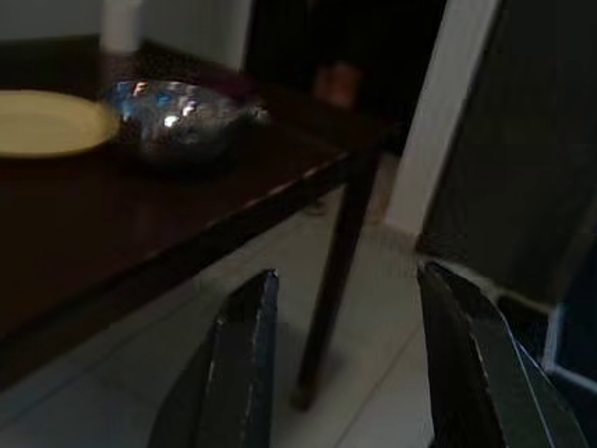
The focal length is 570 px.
Does the spot at (127,7) appear closer to the camera than the spot at (255,397) in this picture? (yes/no)
Answer: no
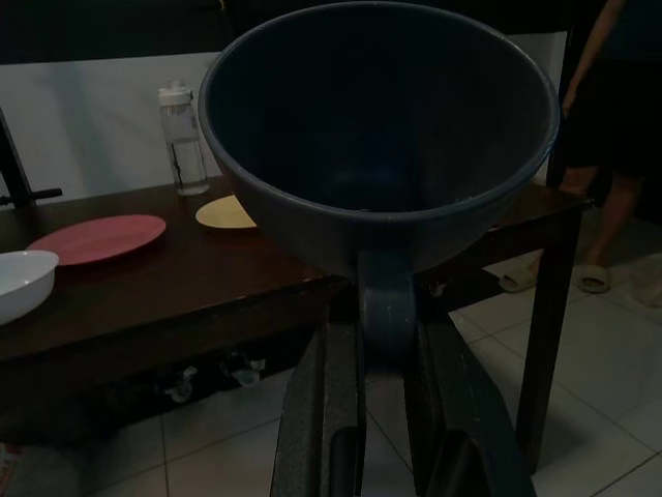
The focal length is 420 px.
Does the spot at (35,255) appear closer to the camera than the spot at (96,479) in this picture? (yes/no)
Answer: yes
